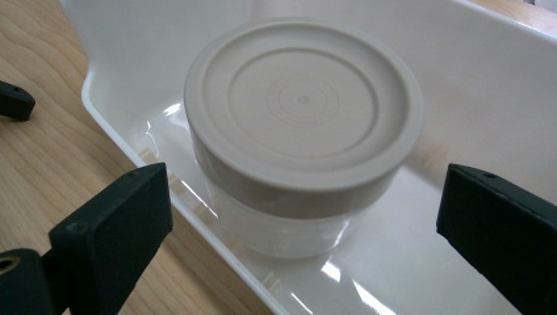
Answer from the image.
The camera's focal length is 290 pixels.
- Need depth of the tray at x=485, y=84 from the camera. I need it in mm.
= 139
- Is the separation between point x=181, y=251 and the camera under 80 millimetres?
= nope
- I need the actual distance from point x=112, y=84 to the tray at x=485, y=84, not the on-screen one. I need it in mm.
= 195
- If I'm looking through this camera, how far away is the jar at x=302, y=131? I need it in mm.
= 93
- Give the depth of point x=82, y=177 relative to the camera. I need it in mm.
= 175
